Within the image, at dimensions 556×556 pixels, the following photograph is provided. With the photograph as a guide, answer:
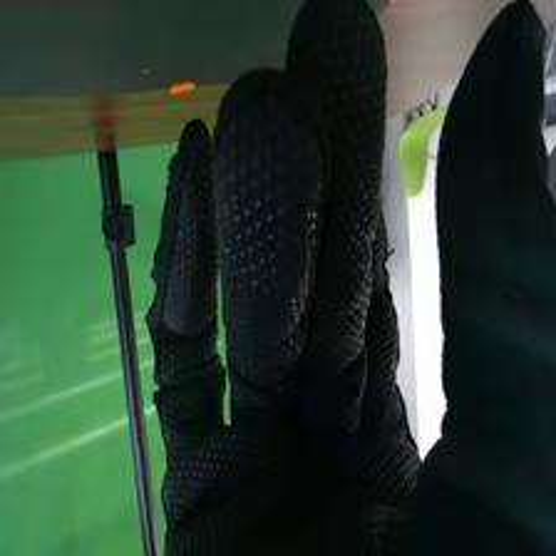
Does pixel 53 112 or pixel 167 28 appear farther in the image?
pixel 53 112

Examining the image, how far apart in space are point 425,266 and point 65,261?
8.758ft

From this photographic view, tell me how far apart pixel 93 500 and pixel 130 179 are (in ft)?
2.391

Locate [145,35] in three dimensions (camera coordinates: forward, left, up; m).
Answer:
(0.190, 0.093, 0.093)

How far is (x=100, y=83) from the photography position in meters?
0.222

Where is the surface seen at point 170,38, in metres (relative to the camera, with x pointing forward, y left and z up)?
(0.197, 0.078, 0.095)

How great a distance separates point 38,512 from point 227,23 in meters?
1.327

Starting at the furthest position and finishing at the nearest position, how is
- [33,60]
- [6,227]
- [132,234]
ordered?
[6,227] → [132,234] → [33,60]

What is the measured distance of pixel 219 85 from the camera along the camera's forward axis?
266 mm

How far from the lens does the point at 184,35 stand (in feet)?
0.649

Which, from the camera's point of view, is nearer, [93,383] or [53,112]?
[53,112]

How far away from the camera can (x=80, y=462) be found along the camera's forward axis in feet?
3.532

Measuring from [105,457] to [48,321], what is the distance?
1.191ft

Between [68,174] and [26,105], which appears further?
[68,174]

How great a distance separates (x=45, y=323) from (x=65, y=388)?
151mm

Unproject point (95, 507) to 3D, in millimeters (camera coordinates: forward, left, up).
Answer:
(1105, 737, -517)

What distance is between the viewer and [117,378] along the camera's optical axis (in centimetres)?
111.4

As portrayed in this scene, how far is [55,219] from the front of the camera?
3.309ft

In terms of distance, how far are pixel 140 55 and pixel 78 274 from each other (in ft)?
3.485

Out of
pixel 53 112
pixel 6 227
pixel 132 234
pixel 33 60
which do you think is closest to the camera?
pixel 33 60

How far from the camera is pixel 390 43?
0.266 metres

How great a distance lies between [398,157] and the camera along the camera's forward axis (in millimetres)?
2623

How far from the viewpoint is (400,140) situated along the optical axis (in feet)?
8.325
